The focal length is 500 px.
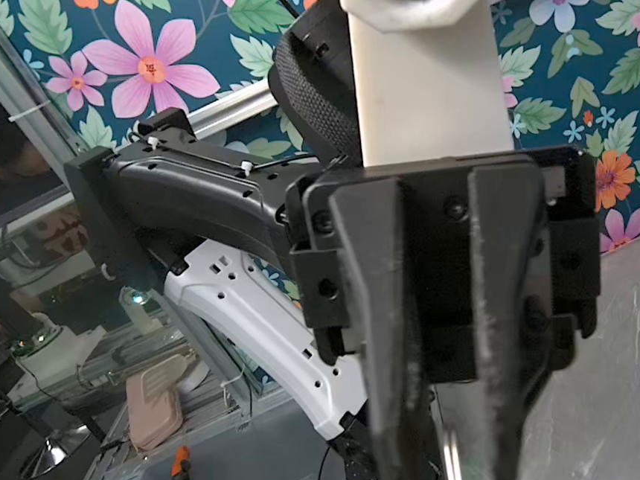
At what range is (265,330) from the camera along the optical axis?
45.8cm

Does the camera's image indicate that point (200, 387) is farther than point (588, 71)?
Yes

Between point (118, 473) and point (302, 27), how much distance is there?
831mm

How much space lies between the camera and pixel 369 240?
0.128 metres

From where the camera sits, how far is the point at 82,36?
69.0 centimetres

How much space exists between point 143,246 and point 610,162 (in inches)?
24.93

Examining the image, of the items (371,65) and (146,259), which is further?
(146,259)

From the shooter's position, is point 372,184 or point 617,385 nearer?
point 372,184

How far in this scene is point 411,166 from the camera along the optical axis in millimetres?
155

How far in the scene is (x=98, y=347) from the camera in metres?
1.312

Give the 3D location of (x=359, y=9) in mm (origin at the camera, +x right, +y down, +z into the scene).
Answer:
(12, -59, 140)

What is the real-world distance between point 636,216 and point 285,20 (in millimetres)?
591

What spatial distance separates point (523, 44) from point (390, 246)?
631 mm

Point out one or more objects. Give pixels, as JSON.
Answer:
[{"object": "small wire ring", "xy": [452, 460]}]

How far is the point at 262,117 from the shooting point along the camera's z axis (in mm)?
705

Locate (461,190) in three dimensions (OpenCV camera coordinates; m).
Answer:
(0.041, -0.014, 0.138)

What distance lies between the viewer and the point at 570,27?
0.625 meters

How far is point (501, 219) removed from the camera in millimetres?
126
